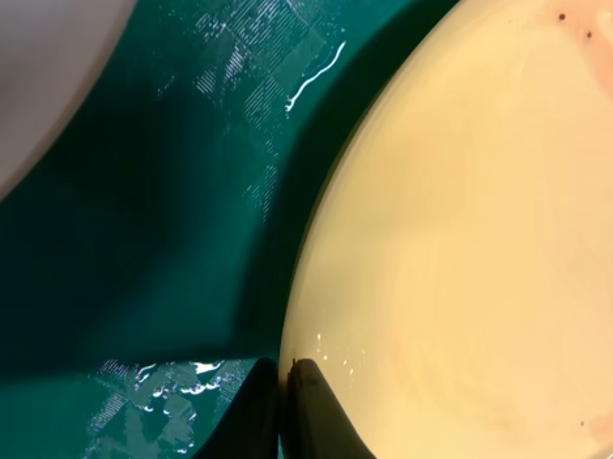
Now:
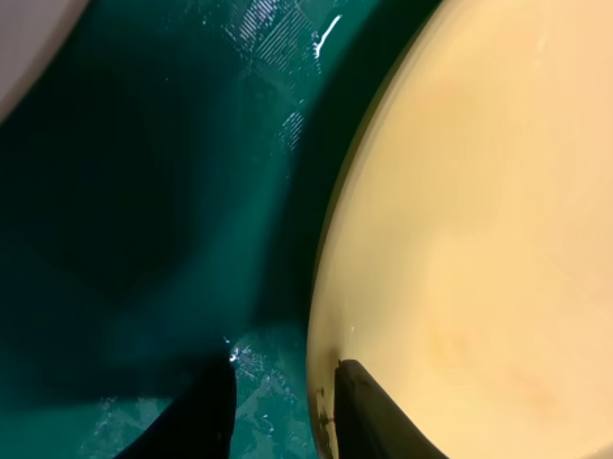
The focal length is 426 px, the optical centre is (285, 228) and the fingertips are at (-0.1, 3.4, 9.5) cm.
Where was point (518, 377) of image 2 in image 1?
[485, 399]
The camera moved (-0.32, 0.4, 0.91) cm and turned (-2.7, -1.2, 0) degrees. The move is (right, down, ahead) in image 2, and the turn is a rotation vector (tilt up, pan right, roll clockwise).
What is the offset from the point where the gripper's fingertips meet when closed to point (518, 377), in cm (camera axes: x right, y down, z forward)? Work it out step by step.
In image 1: (485, 399)
Lens distortion: small
Corrected for the turn = (485, 399) rotated by (2.7, 1.2, 0) degrees = (492, 378)
Parallax in x = 492 - 518 = -26 px
Pixels from centre = 492 - 285 = 207 px
Depth = (focal length * move right - pixels from centre * move ahead) / parallax = (426 * (-0.32) - 207 * 0.91) / (-26) = (-136.32 - 188.37) / (-26) = -324.69 / (-26) = 12.5 cm
Right of the camera = (x - centre x) * depth / focal length = (518 - 285) * 12.5 / 426 = 6.8 cm
Down from the camera = (y - centre y) * depth / focal length = (377 - 228) * 12.5 / 426 = 4.4 cm
Offset = (right, down, depth) - fingertips = (6.8, 4.4, 12.5) - (-0.1, 3.4, 9.5) = (6.9, 1.0, 3.0) cm
Between the fingers? no
